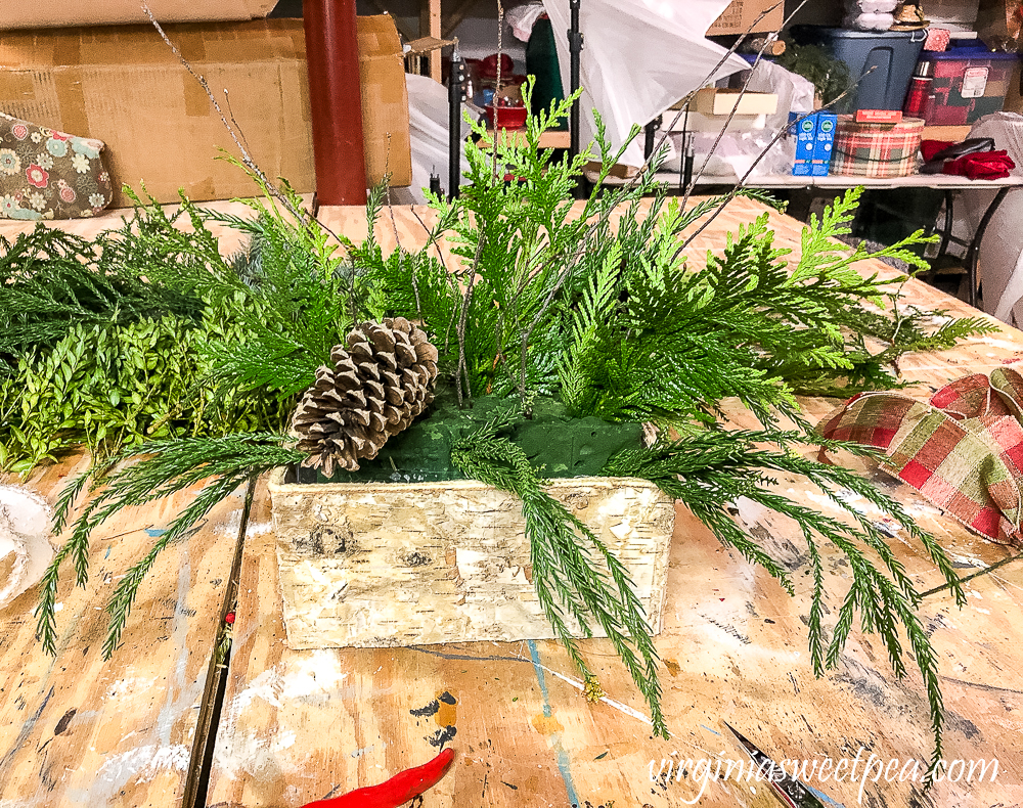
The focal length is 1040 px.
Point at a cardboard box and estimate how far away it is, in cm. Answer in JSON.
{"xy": [385, 102], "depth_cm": 172.2}
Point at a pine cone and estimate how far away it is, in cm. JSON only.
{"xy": [365, 395], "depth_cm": 71.5}
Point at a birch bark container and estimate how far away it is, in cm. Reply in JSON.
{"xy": [444, 557], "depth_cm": 74.2}
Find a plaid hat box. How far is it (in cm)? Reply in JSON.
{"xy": [877, 147], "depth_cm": 269.1}
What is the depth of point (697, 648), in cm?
78.7
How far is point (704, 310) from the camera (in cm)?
72.6
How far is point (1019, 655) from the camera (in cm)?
78.4
